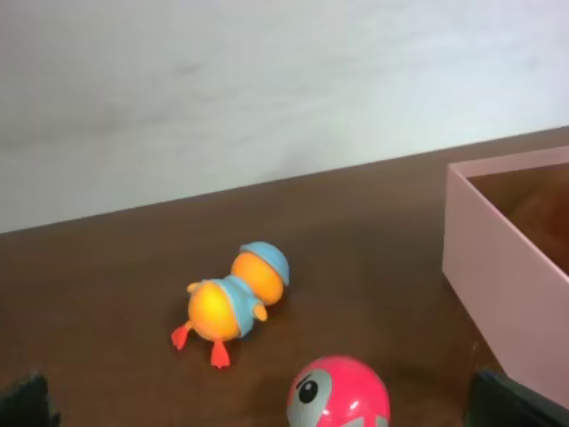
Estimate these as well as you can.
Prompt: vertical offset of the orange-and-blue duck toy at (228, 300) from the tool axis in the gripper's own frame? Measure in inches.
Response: down: 4.6 inches

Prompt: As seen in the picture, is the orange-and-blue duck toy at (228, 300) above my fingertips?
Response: yes

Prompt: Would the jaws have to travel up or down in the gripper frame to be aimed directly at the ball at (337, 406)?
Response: down

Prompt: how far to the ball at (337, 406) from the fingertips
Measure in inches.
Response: ~5.7 inches

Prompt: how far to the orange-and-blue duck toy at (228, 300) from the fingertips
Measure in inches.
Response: ~9.5 inches

